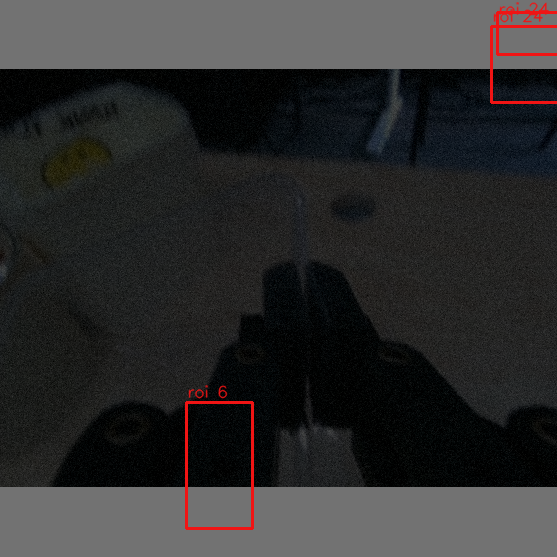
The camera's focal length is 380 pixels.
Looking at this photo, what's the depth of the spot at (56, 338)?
about 280 millimetres
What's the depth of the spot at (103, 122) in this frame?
about 370 millimetres
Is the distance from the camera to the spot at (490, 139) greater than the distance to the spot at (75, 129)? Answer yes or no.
yes
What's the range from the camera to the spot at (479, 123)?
about 1603 millimetres
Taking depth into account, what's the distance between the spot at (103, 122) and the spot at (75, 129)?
about 27 millimetres
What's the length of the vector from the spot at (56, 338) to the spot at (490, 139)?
about 1703 millimetres
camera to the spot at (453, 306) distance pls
about 312 millimetres
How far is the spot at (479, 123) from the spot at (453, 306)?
about 1610 millimetres
